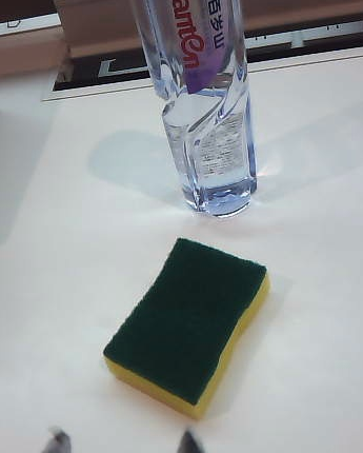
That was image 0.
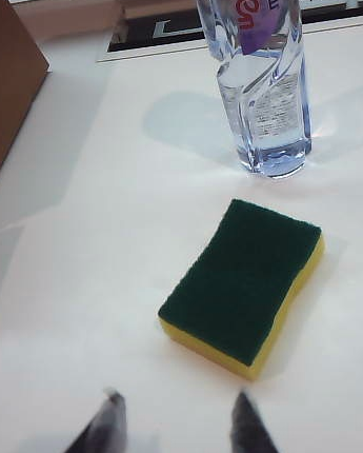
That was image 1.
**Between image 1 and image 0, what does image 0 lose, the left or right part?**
left

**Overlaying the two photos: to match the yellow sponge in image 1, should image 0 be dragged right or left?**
right

